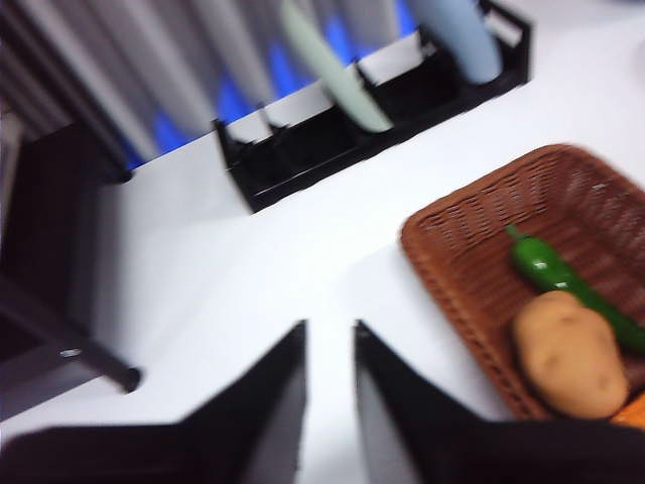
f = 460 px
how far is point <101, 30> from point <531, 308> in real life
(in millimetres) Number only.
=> 616
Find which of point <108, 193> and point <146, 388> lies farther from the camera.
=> point <108, 193>
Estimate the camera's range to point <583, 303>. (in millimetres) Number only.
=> 379
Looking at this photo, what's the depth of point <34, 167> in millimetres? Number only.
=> 620
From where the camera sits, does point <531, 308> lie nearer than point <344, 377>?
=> yes
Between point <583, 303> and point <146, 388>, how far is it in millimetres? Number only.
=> 424
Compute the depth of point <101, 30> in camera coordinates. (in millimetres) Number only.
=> 605
